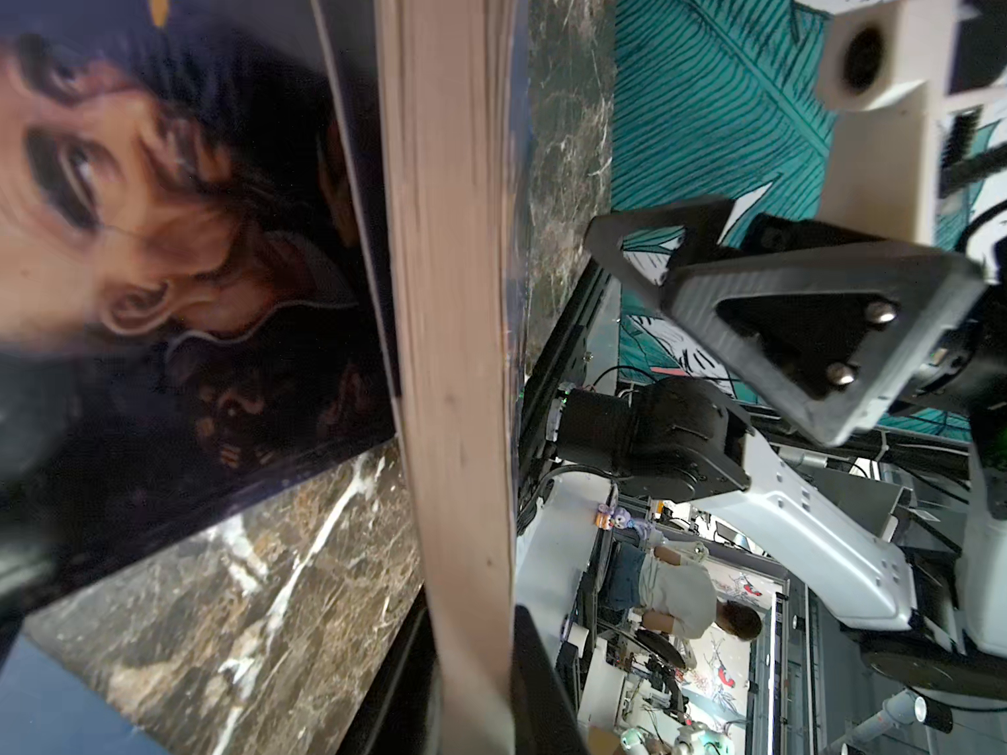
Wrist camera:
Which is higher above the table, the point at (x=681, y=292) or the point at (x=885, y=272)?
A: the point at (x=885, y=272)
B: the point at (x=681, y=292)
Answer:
A
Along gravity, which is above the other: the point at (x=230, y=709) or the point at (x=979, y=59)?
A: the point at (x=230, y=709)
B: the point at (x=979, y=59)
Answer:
B
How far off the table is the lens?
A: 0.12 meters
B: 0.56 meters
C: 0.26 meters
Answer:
A
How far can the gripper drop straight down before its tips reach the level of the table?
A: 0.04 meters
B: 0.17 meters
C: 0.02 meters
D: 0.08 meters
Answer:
D
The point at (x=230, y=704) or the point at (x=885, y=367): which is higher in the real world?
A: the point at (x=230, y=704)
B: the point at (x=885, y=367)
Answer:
B
